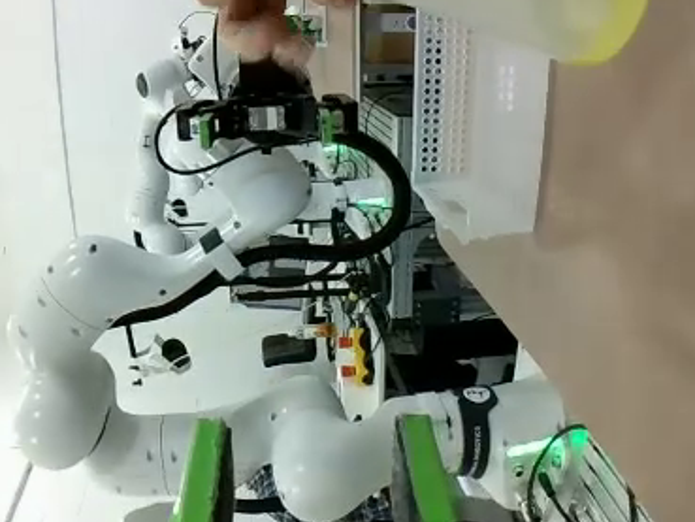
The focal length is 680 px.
Figure out whether point (673, 424) or point (419, 138) is nearer the camera.
Answer:
Point (673, 424) is nearer.
camera to point (36, 89) distance pls
I need it in millimetres.
Answer:
3947mm.
Estimate the real-world distance between point (36, 89) and point (63, 277). I need it in millimetres.
Answer:
~3793mm
Find the depth of point (63, 277). I need it in millimetres.
Answer:
Roughly 727mm.
How far is point (319, 472) from where the picture was taken, in millimetres?
Answer:
783mm from the camera.
Which is nearer in depth, point (115, 49) or point (517, 125)?
Answer:
Point (517, 125) sits closer.
Distance, point (517, 125) to point (115, 49), in millimetres?
Answer:
3900mm or so.
